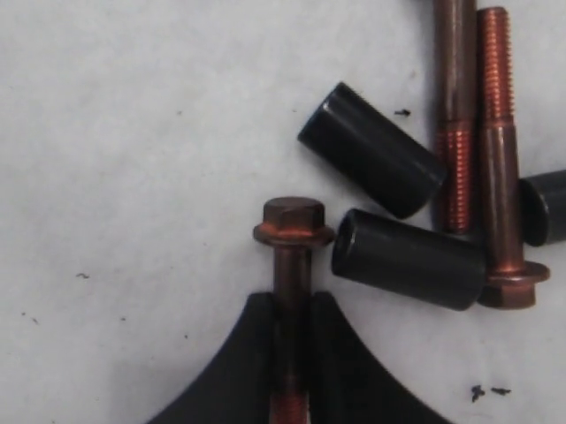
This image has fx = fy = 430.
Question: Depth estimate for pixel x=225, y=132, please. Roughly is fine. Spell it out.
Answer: Twelve centimetres.

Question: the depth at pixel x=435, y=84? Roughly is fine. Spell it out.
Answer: Twelve centimetres.

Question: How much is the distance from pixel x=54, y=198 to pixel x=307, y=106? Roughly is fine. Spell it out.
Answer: Seven centimetres.

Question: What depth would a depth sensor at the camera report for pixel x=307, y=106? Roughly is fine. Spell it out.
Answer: Twelve centimetres.

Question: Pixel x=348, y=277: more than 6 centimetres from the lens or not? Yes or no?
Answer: Yes.

